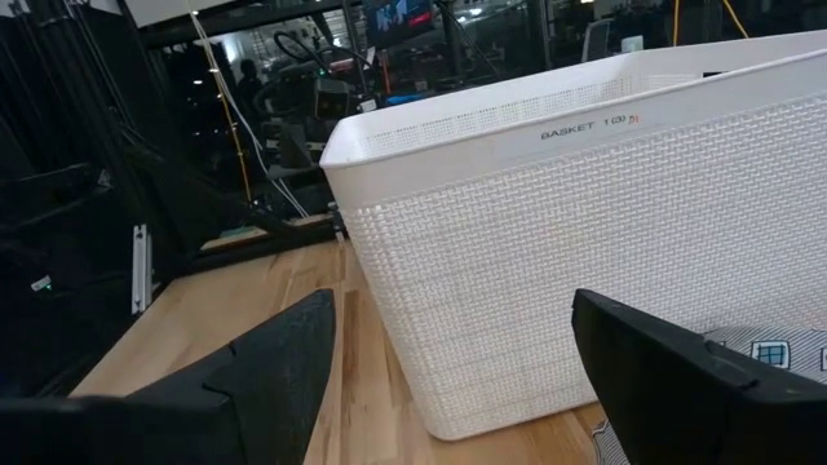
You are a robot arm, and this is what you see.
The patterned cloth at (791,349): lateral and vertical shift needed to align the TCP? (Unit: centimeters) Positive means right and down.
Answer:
+20.2, +9.1
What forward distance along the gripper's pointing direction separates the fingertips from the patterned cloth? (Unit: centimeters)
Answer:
10.4
